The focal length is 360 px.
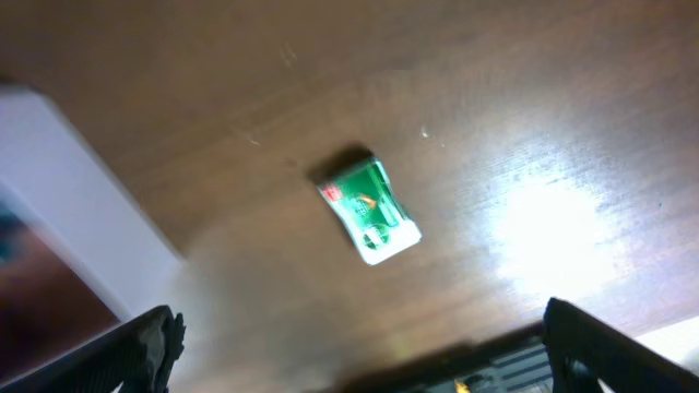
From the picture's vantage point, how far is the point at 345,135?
316mm

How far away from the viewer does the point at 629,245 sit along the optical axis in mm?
363

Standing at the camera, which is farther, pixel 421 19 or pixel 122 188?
pixel 122 188

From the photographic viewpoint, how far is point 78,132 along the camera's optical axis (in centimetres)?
30.9

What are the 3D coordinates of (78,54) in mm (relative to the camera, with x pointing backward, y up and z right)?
(-287, 116, -220)

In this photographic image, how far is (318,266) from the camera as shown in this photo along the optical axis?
362 millimetres

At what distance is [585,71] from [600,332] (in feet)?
1.005

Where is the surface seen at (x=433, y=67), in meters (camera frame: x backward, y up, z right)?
(-0.297, 0.108, 0.073)

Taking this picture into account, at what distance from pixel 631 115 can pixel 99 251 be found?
18.44 inches

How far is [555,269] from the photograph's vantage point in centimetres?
37.1

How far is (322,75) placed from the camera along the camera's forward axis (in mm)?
297

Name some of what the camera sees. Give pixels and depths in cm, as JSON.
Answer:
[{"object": "green packet", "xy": [371, 211], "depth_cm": 30.9}]

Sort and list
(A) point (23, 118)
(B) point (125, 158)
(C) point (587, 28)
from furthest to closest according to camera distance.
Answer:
1. (B) point (125, 158)
2. (C) point (587, 28)
3. (A) point (23, 118)

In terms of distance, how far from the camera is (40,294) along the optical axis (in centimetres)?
36.4

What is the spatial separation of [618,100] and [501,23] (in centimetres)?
13.0

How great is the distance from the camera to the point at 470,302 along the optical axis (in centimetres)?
38.3

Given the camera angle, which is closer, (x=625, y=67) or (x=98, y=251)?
(x=98, y=251)

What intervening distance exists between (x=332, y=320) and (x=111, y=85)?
1.006ft
